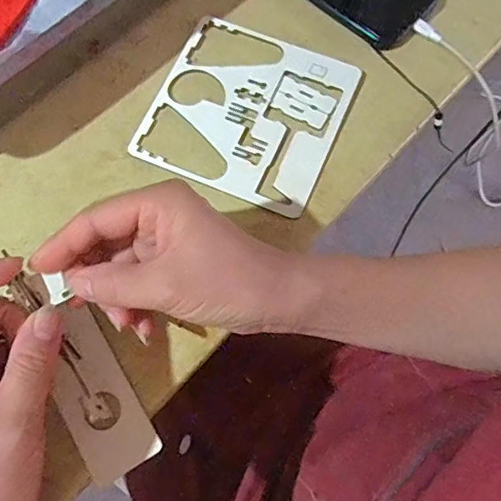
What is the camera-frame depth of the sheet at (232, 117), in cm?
40.0
